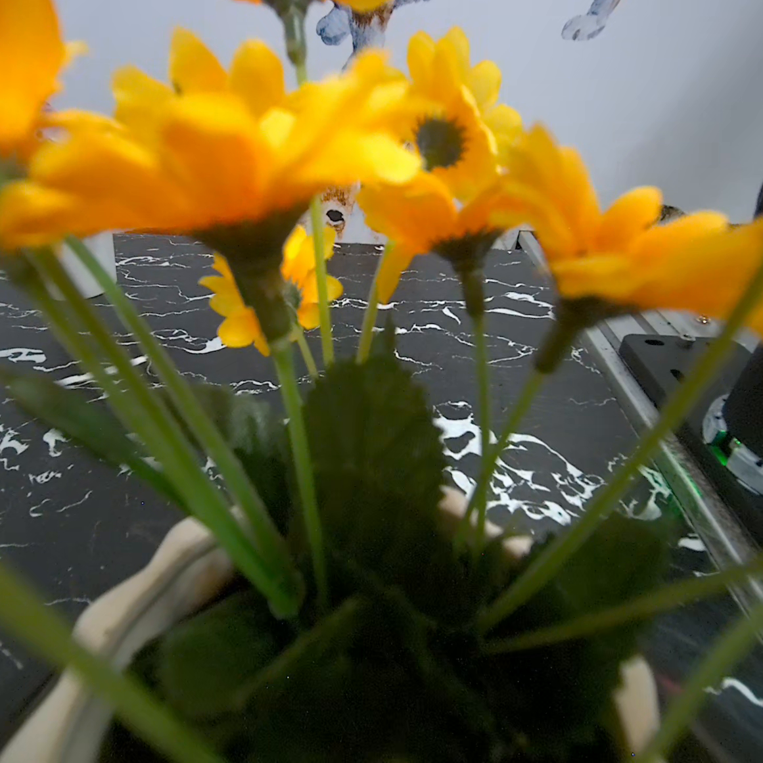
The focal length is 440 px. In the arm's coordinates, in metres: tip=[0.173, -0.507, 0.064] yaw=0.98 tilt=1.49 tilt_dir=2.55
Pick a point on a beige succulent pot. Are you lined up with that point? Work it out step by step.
Beige succulent pot: pixel (189, 570)
Where the gripper would land, going straight down: (347, 728)
Error right in the picture ≈ -0.035 m
Error up in the picture ≈ 0.003 m
Picture right, in the arm's axes = (cos(yaw), sin(yaw)) = (cos(0.98), sin(0.98)) = (0.557, 0.830)
Picture up, in the arm's axes = (-sin(yaw), cos(yaw)) = (-0.830, 0.557)
Move = error right · picture right + error up · picture up = -0.035 · (0.557, 0.830) + 0.003 · (-0.830, 0.557) = (-0.022, -0.027) m
New position = tip + move = (0.173, -0.507) + (-0.022, -0.027) = (0.151, -0.534) m
Distance to move = √((-0.022)² + (-0.027)²) = 0.035 m
Lined up (within 0.02 m)? 0.035 ≥ 0.02, so no
